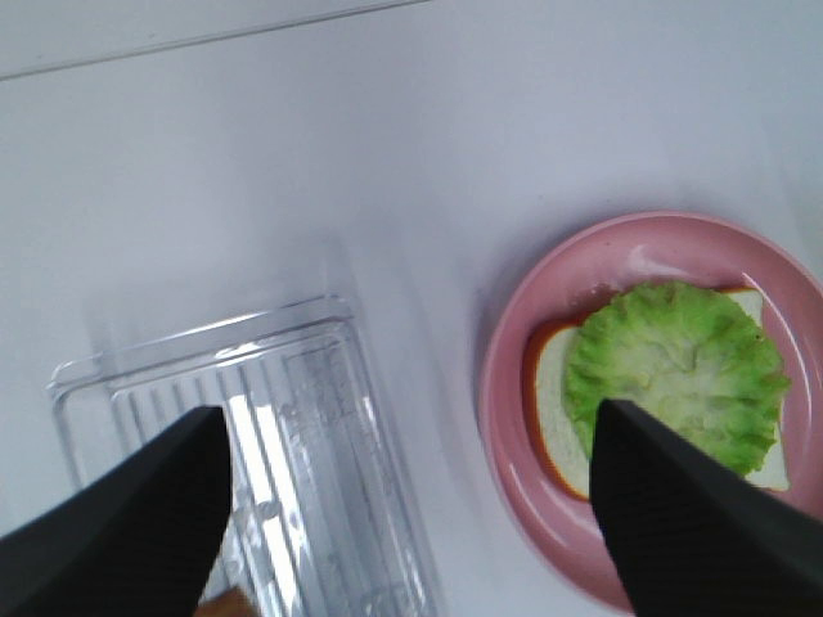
In the camera's view, would moving the gripper a little to the left bring it sideways nearer to the lettuce? Format: JSON
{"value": "no"}

Would someone who claims the plate @ [704, 251] lies right of the image centre be mistaken? Format: JSON
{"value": "no"}

Scanning the camera image from right to left, does the lettuce show up earlier than the gripper? Format: JSON
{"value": "yes"}

